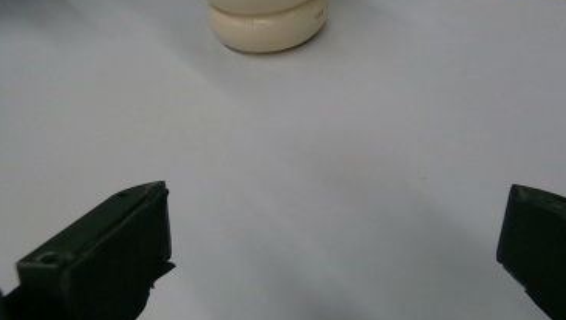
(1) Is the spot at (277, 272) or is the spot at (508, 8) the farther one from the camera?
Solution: The spot at (508, 8)
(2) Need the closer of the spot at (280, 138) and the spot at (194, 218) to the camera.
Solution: The spot at (194, 218)
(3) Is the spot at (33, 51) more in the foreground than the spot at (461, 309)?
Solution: Nope
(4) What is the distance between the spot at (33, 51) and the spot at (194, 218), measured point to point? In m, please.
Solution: 0.268m
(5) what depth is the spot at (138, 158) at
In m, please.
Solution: 0.222m
